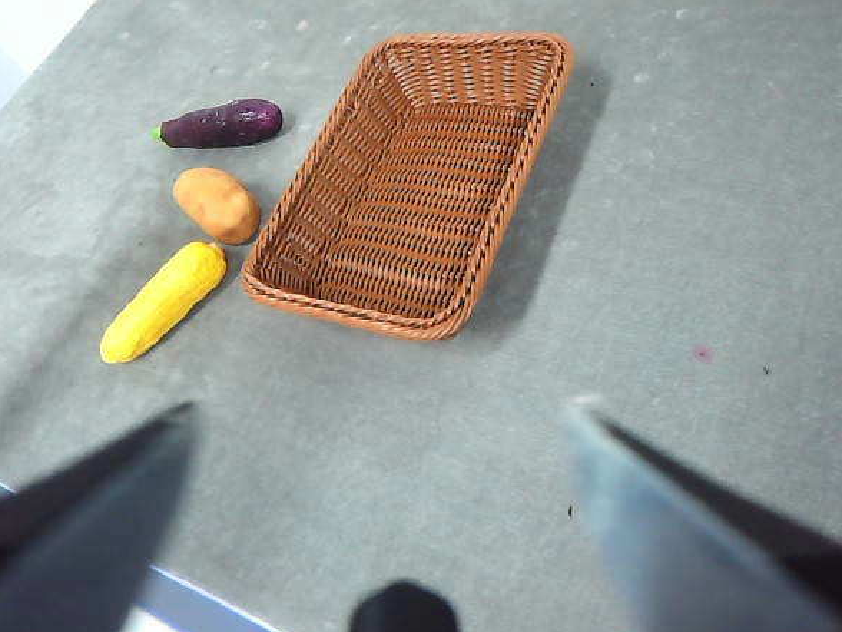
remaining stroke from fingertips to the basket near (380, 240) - 41.0 cm
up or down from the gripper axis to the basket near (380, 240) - down
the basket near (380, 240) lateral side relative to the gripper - left
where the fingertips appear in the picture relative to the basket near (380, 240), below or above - below
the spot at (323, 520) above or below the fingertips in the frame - below
